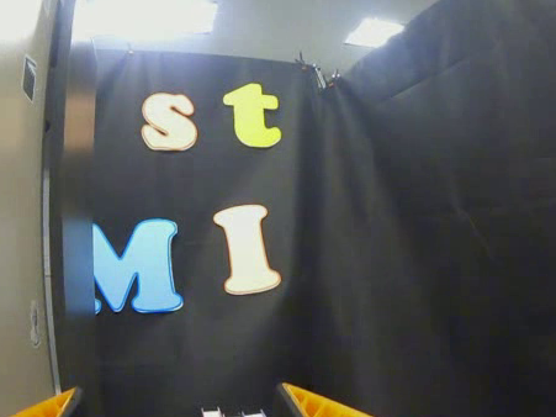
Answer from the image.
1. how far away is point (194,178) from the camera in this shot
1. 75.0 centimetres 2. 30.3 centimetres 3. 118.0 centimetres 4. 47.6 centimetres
3
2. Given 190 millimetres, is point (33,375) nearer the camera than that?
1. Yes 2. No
2
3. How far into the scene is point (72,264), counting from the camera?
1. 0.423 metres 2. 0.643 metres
1
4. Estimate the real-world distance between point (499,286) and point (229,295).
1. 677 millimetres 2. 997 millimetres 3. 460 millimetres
1
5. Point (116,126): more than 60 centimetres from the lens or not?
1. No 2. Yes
2
